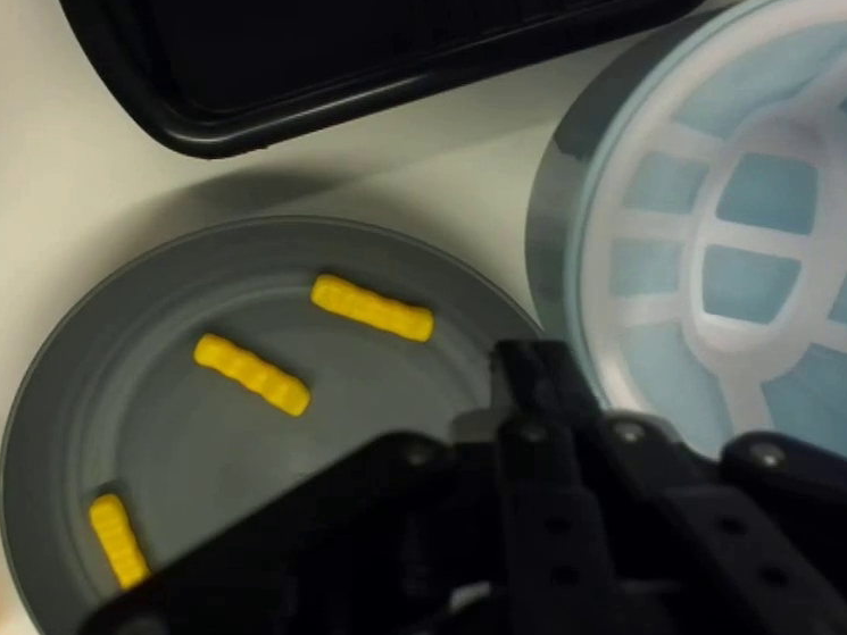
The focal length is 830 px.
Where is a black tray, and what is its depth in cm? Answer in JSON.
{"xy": [287, 5], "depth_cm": 33.3}
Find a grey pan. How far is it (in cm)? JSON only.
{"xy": [135, 425], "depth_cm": 37.5}
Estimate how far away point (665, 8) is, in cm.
31.5
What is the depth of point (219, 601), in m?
0.091
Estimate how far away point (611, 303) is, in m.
0.176
